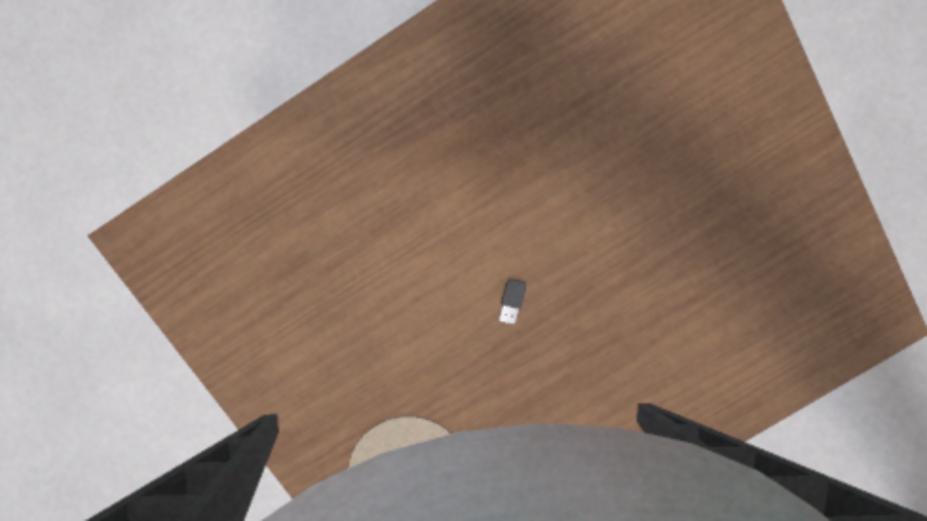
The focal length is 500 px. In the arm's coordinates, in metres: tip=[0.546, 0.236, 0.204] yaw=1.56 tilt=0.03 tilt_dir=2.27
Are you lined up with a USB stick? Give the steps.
USB stick: at (511, 299)
Spot straight below the gripper: (415, 247)
Gap right in the picture ≈ 0.071 m
Gap up in the picture ≈ -0.040 m
Picture right, in the arm's axes = (cos(yaw), sin(yaw)) = (cos(1.56), sin(1.56)) = (0.011, 1.000)
Picture up, in the arm's axes = (-sin(yaw), cos(yaw)) = (-1.000, 0.011)
Move = gap right × picture right + gap up × picture up = 0.071 × (0.011, 1.000) + (-0.040) × (-1.000, 0.011) = (0.041, 0.071) m
Goal = tip + move = (0.546, 0.236) + (0.041, 0.071) = (0.587, 0.307) m
Distance to move = √(0.041² + 0.071²) = 0.082 m
Lined up (within 0.02 m)? 0.082 ≥ 0.02, so no
